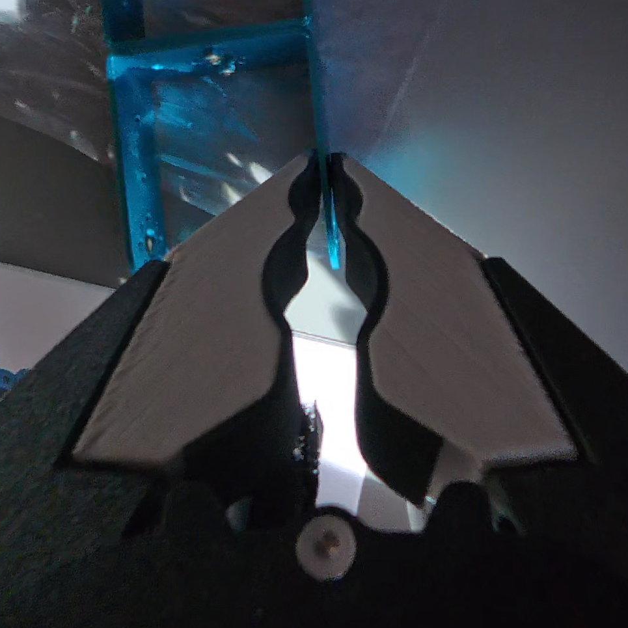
Operator: Estimate the true distance between pixel (56,354) and pixel (155,96). Report lengths in cm.
Robot: 10.6
Operator: Measure how far pixel (321,190) and pixel (245,485) are from each other. Report lengths in cm.
Robot: 8.0
Operator: dist pixel (608,129) to pixel (500,276) (cm)?
Robot: 8.6
Operator: Where along the depth axis is pixel (245,485), counting from the camera (cm)?
Robot: 8.0
Operator: How far away does pixel (155,96) sit from the point where this was shot (cm)?
Robot: 15.6
Operator: Which is the more faraway one, pixel (321,190) or pixel (56,354)?
Robot: pixel (321,190)
Operator: distance camera pixel (608,129)
Report lengths in cm.
Robot: 14.0
